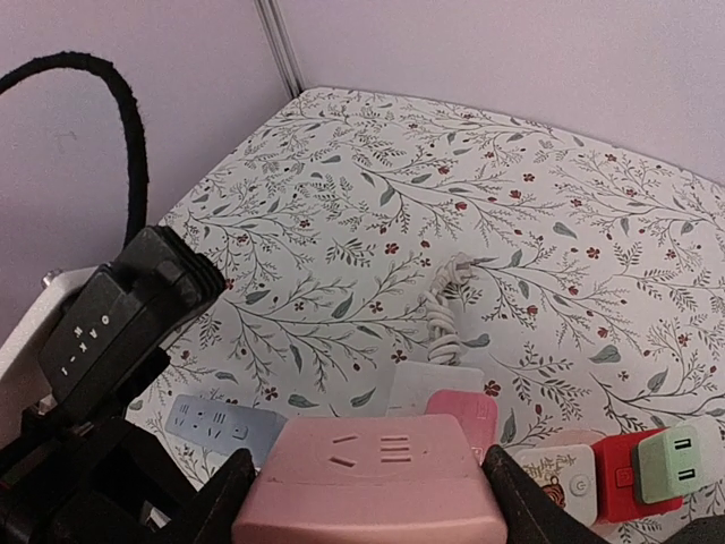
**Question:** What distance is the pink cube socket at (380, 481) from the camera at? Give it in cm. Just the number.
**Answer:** 8.1

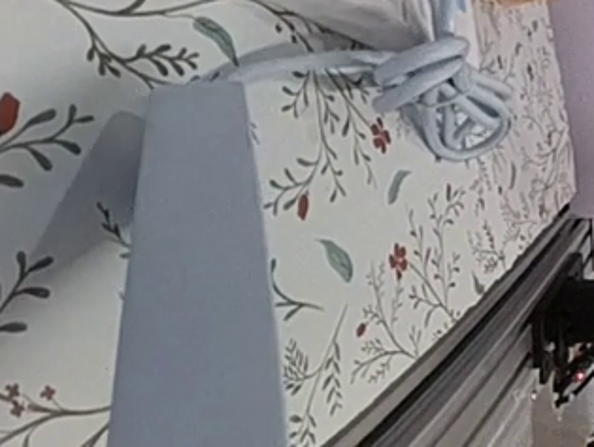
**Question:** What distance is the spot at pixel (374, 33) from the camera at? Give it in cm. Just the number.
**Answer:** 28.4

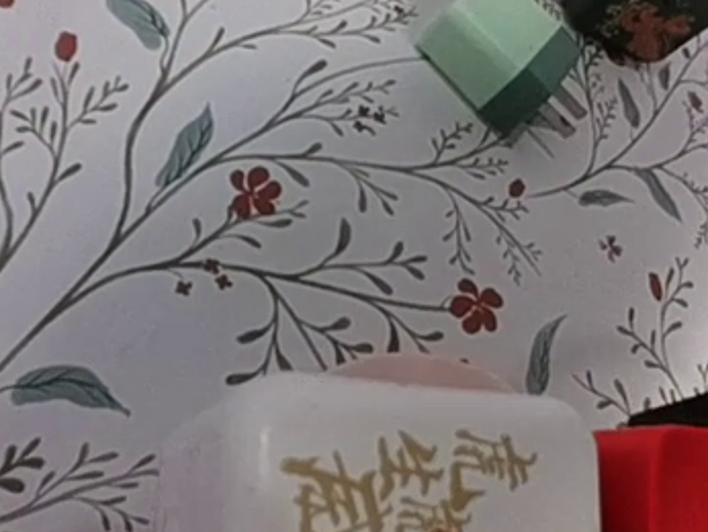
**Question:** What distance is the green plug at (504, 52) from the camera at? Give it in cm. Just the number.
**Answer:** 21.2

